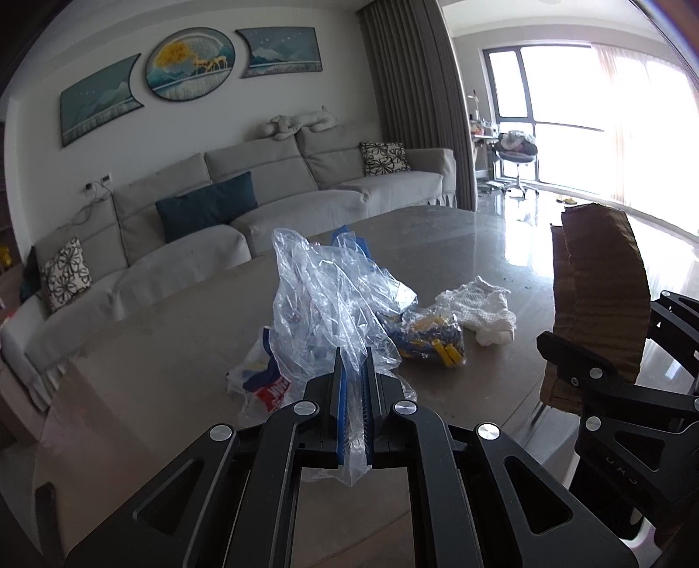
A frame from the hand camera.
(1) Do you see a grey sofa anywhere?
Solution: Yep.
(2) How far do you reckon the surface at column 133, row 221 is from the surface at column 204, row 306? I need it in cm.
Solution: 139.4
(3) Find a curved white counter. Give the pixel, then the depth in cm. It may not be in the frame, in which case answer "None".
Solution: None
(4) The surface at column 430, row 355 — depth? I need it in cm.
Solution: 26.0
